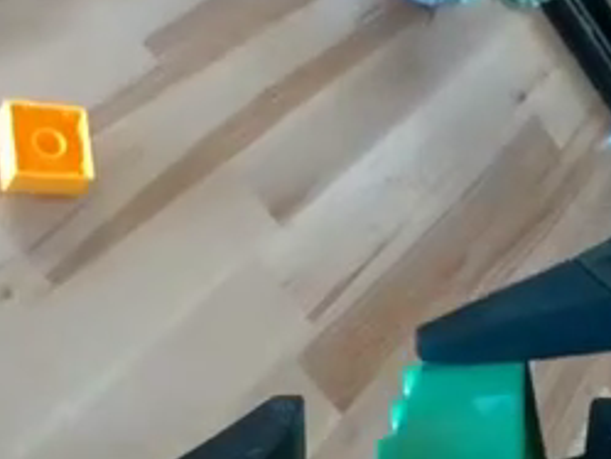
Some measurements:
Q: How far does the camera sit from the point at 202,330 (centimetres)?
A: 37.8
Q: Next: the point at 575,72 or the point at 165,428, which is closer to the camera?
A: point at 165,428
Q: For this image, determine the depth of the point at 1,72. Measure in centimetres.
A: 37.0
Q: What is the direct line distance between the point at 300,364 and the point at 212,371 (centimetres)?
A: 4.9
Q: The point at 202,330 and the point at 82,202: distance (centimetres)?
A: 7.8
